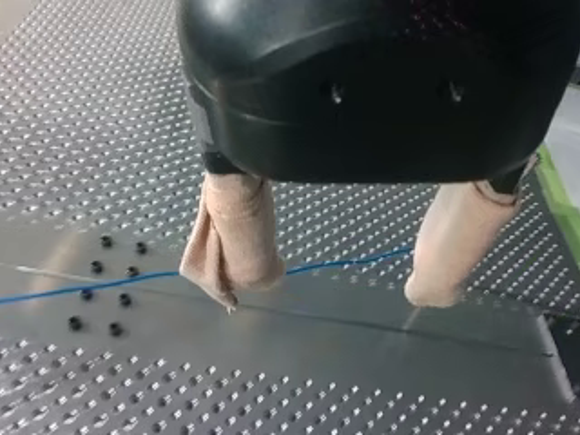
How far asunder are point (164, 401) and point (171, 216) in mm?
198

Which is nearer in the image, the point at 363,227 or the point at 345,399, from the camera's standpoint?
the point at 345,399

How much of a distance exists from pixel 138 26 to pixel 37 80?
8.31 inches

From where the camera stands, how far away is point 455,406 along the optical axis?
1.539 ft

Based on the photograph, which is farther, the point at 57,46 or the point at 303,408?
the point at 57,46

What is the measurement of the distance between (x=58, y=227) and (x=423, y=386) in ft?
1.169

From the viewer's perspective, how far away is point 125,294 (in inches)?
18.44

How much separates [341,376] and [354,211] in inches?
8.79

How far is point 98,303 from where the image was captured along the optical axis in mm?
461

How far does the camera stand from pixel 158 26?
2.747 feet

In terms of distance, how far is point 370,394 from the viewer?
459 mm

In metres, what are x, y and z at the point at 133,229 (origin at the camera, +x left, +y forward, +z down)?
(0.148, 0.530, 0.011)

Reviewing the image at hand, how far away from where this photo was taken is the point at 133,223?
536 millimetres

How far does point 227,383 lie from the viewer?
0.436 meters

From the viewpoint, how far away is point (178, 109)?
69.3cm

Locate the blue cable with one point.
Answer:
[62,290]

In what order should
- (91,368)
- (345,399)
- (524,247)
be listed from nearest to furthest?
(91,368) < (345,399) < (524,247)

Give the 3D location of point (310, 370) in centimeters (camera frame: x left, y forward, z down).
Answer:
(-1.8, 46.2, 13.0)
